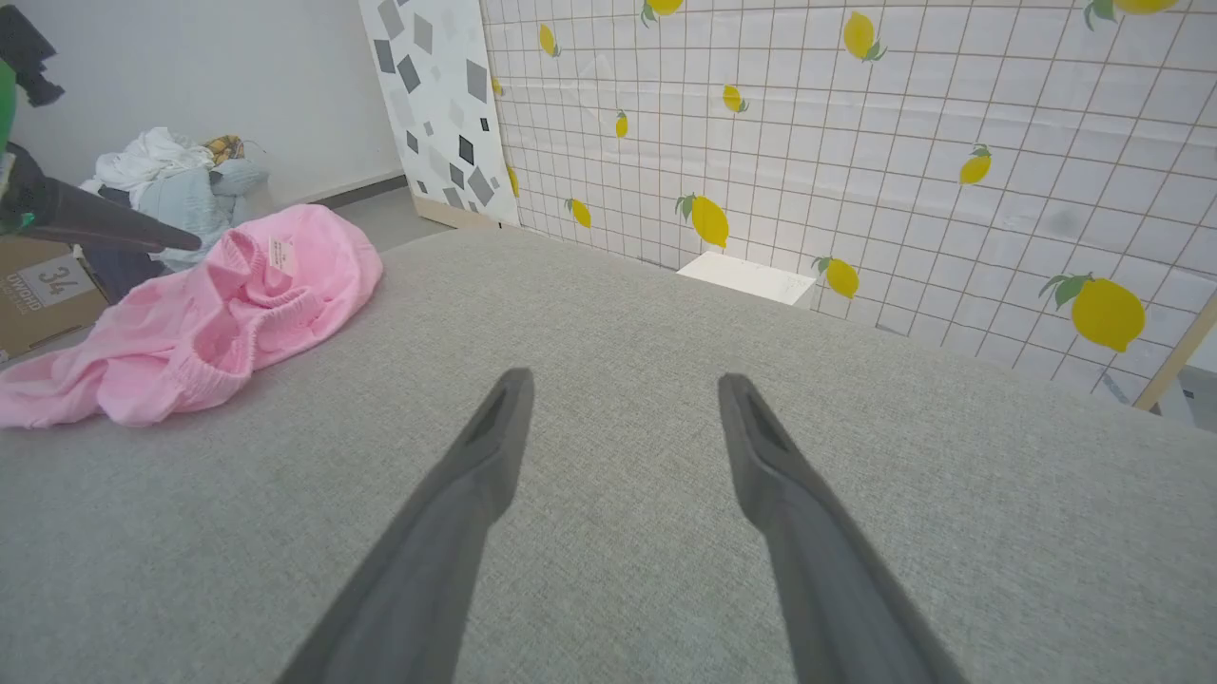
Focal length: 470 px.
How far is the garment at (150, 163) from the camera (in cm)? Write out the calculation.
Actual size ≈ 19.6 cm
Endpoints: (109, 186), (192, 141)
Apparent size = √((192 - 109)² + (186 - 141)²) = 94 px
Distance from the camera = focal length × actual size / apparent size = 470 × 19.6 / 94 = 98.0 cm
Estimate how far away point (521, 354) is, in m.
0.268
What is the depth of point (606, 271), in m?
0.363
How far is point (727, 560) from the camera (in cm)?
15.7
